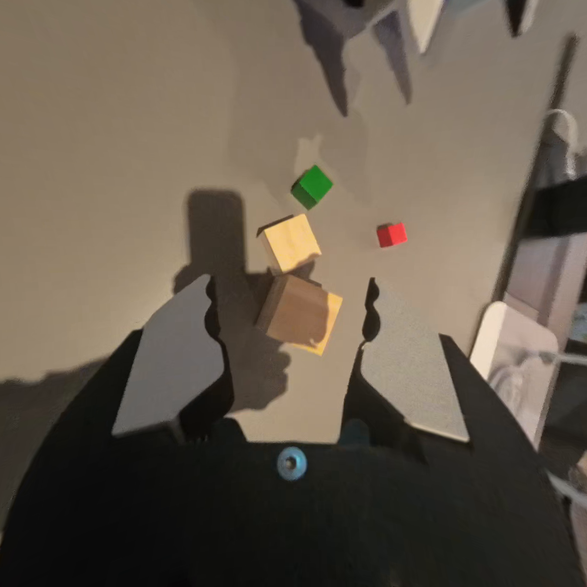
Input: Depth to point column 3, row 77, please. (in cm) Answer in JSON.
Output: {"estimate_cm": 17.7}
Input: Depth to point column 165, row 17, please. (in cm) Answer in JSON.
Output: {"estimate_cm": 20.8}
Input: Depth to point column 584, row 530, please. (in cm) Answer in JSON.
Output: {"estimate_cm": 49.7}
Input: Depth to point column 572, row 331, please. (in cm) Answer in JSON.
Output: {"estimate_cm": 115.8}
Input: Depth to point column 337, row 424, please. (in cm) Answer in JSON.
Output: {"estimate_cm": 26.6}
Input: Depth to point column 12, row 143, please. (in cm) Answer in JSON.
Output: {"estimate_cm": 17.9}
